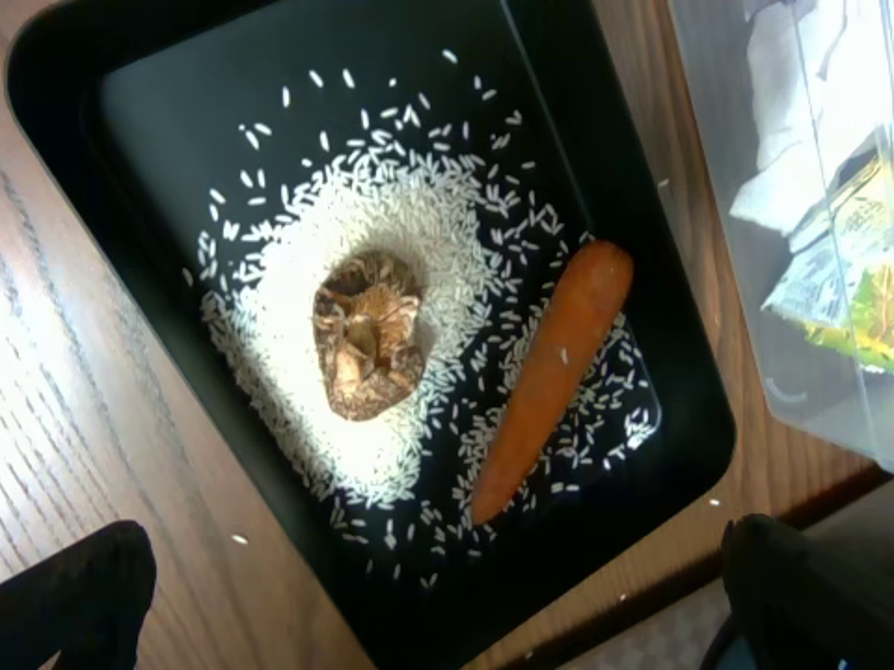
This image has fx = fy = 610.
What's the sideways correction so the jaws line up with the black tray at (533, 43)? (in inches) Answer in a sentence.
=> To be in line with the black tray, the fingertips should slide 1.5 inches to the right.
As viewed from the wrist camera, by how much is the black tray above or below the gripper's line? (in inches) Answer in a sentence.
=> In the gripper frame, the vertical correction needed to align with the black tray is 2.8 inches up.
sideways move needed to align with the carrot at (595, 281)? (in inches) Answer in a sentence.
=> Centering the tool tip on the carrot calls for a sideways translation of 2.5 inches to the right.
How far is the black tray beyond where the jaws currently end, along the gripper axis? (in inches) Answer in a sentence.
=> The approach-axis offset between the TCP and the black tray is 8.0 inches.
